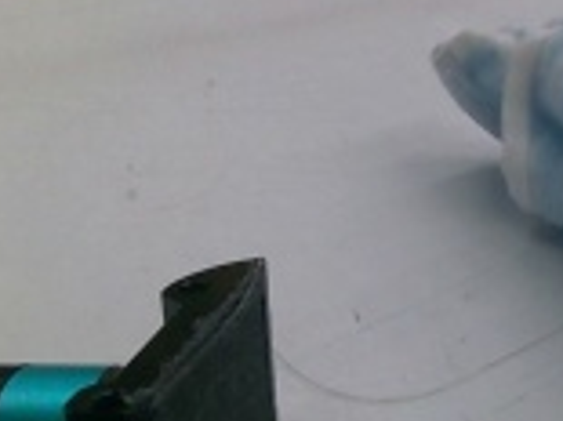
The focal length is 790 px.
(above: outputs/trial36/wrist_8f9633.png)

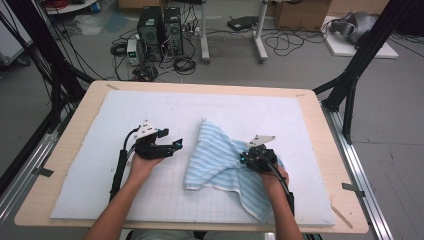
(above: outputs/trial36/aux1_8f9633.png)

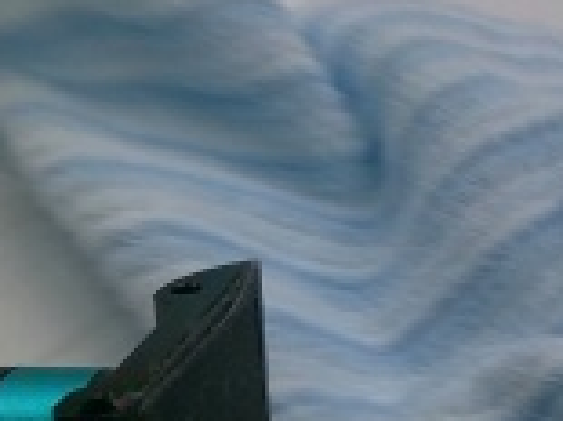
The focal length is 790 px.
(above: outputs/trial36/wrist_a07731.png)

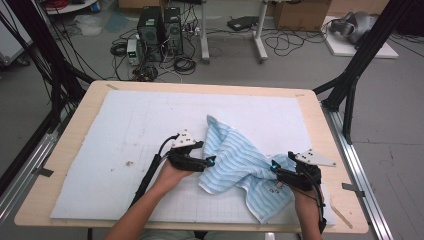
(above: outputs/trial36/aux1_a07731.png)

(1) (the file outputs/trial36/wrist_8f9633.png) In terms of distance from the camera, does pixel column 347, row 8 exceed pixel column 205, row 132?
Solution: Yep.
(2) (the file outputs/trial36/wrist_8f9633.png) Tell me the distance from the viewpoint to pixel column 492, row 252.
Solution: 20.5 centimeters.
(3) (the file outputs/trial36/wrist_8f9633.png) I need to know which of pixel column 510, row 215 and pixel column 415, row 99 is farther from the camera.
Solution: Pixel column 415, row 99.
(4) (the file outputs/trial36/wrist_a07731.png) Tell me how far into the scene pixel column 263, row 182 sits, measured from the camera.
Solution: 17.6 centimeters.
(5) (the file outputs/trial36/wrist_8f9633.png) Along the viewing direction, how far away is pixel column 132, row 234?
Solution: 20.9 centimeters.
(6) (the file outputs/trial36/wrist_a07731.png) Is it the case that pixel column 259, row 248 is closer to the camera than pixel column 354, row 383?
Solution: Nope.
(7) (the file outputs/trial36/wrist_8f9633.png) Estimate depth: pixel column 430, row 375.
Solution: 17.1 centimeters.
